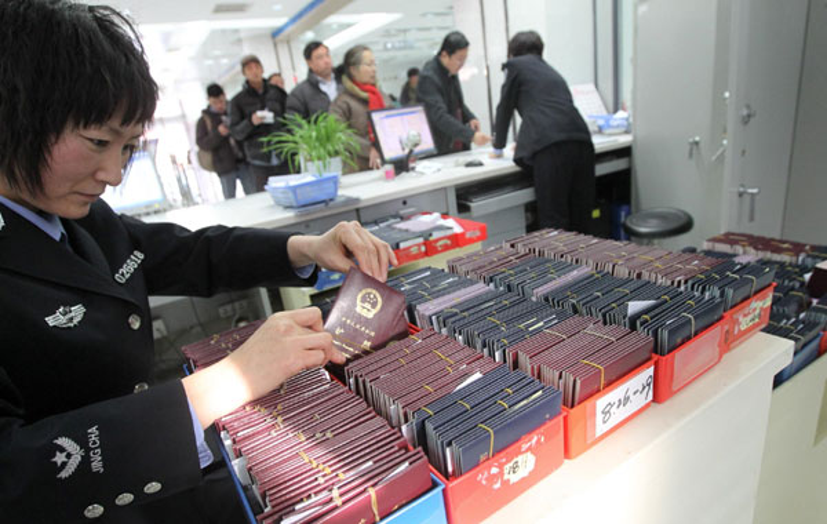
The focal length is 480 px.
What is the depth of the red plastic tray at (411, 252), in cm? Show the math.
Endpoints: (395, 258), (425, 249)
Real size ≈ 14.1 cm
Size in the image = √((425 − 395)² + (258 − 249)²) = 31 px
Distance = focal length × real size / size in the image = 480 × 14.1 / 31 = 218.3 cm
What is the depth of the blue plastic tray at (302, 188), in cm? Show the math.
Endpoints: (265, 191), (339, 184)
Real size ≈ 36.7 cm
Size in the image = √((339 − 265)² + (191 − 184)²) = 74 px
Distance = focal length × real size / size in the image = 480 × 36.7 / 74 = 238.1 cm
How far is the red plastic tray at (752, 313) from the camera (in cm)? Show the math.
Endpoints: (774, 283), (725, 351)
Real size ≈ 17.6 cm
Size in the image = √((774 − 725)² + (351 − 283)²) = 84 px
Distance = focal length × real size / size in the image = 480 × 17.6 / 84 = 100.6 cm
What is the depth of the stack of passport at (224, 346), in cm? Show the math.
Endpoints: (183, 357), (263, 322)
Real size ≈ 17.9 cm
Size in the image = √((263 − 183)² + (357 − 322)²) = 87 px
Distance = focal length × real size / size in the image = 480 × 17.9 / 87 = 98.8 cm
